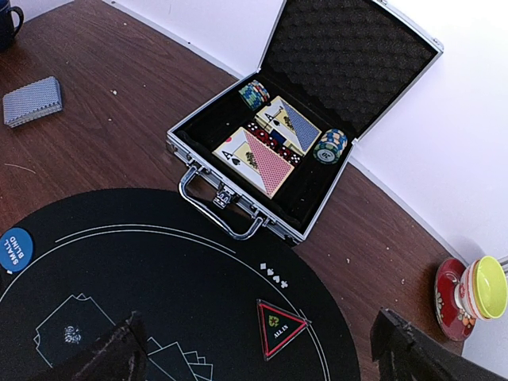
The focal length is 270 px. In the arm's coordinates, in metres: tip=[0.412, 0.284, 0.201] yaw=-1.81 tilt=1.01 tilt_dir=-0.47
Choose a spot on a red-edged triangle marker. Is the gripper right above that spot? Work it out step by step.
Red-edged triangle marker: at (281, 325)
Going straight down, the gripper lands at: (200, 334)
Offset right in the picture: about 0.088 m
Offset up in the picture: about 0.011 m
Picture right, in the arm's axes = (cos(yaw), sin(yaw)) = (cos(-1.81), sin(-1.81)) = (-0.237, -0.972)
Picture up, in the arm's axes = (-sin(yaw), cos(yaw)) = (0.972, -0.237)
Move = offset right * picture right + offset up * picture up = 0.088 * (-0.237, -0.972) + 0.011 * (0.972, -0.237) = (-0.010, -0.088) m
Goal = tip + move = (0.412, 0.284) + (-0.010, -0.088) = (0.402, 0.196) m
Distance to move = sqrt((-0.010)^2 + (-0.088)^2) = 0.089 m
Lined up (within 0.02 m)? 0.089 >= 0.02, so no
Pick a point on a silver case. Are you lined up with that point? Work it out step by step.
Silver case: at (230, 192)
Going straight down, the gripper lands at: (200, 334)
Offset right in the picture: about 0.019 m
Offset up in the picture: about 0.153 m
Picture right, in the arm's axes = (cos(yaw), sin(yaw)) = (cos(-1.81), sin(-1.81)) = (-0.237, -0.972)
Picture up, in the arm's axes = (-sin(yaw), cos(yaw)) = (0.972, -0.237)
Move = offset right * picture right + offset up * picture up = 0.019 * (-0.237, -0.972) + 0.153 * (0.972, -0.237) = (0.144, -0.055) m
Goal = tip + move = (0.412, 0.284) + (0.144, -0.055) = (0.556, 0.229) m
Distance to move = sqrt(0.144^2 + (-0.055)^2) = 0.154 m
Lined up (within 0.02 m)? 0.154 >= 0.02, so no
